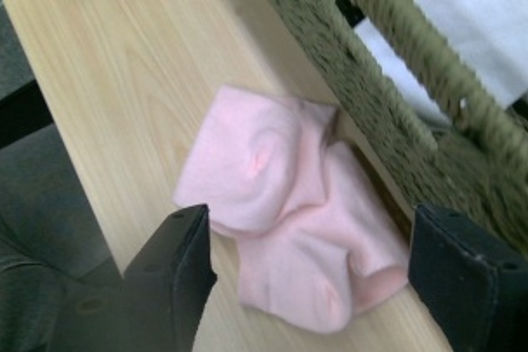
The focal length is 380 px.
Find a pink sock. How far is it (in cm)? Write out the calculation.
Location: (250, 174)
Endpoints: (242, 234), (266, 98)
Size in the image = sqrt((266 - 242)^2 + (234 - 98)^2) = 138 px
Real size ≈ 8.5 cm
Depth = focal length * real size / size in the image = 380 * 8.5 / 138 = 23.4 cm
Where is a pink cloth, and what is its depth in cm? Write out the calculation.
Location: (283, 186)
Endpoints: (216, 97), (357, 312)
Size in the image = sqrt((357 - 216)^2 + (312 - 97)^2) = 257 px
Real size ≈ 15.5 cm
Depth = focal length * real size / size in the image = 380 * 15.5 / 257 = 22.9 cm
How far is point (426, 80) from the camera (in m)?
0.106
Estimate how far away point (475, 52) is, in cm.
19.1
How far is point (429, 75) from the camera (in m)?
0.103
